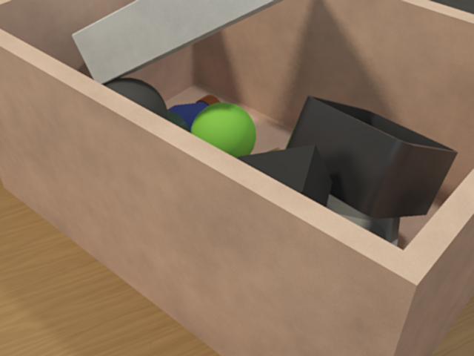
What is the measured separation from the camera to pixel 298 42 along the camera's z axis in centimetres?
54.9

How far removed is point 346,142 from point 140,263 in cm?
17.0

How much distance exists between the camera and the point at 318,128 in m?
0.39

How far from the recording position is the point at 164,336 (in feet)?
1.40

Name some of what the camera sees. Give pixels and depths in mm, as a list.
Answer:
- bin (373, 159): 368 mm

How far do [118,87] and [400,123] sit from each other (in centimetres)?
24.4

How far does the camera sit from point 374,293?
26.9 centimetres

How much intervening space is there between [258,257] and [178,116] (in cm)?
26.0

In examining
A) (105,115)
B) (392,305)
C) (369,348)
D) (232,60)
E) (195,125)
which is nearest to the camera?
(392,305)

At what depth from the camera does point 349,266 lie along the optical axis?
0.891ft

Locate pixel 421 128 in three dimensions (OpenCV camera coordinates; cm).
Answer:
(15.9, -4.2, 50.6)

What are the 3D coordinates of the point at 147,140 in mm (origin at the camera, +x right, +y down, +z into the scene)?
(-50, -21, 333)

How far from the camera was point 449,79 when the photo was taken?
466 mm

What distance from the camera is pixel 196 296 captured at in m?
0.39

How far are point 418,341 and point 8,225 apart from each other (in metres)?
0.35

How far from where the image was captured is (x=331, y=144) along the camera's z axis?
0.39 meters

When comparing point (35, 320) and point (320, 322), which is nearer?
point (320, 322)

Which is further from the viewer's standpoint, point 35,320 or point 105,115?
point 35,320
